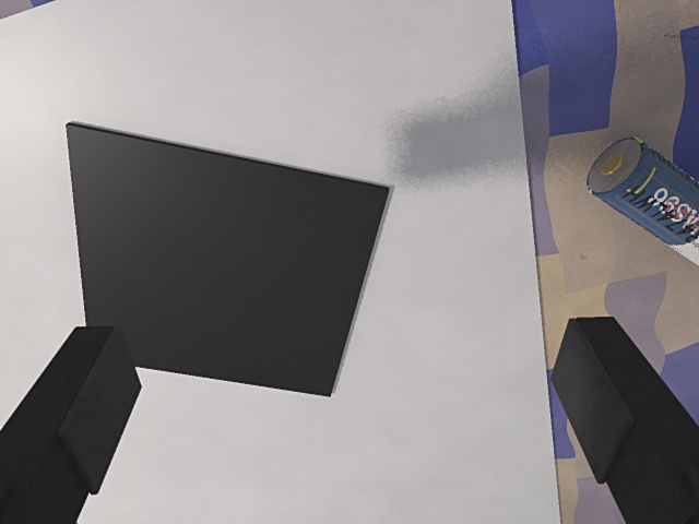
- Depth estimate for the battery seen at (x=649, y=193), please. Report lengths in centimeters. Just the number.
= 15.5
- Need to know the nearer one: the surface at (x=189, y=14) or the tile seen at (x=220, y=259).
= surface at (x=189, y=14)
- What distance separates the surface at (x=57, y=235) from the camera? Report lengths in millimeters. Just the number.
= 189
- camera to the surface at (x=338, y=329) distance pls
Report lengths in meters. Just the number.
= 0.210
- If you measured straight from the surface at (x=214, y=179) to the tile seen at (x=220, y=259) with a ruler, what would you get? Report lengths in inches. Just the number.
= 1.3
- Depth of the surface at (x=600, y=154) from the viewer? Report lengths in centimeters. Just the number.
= 17.0
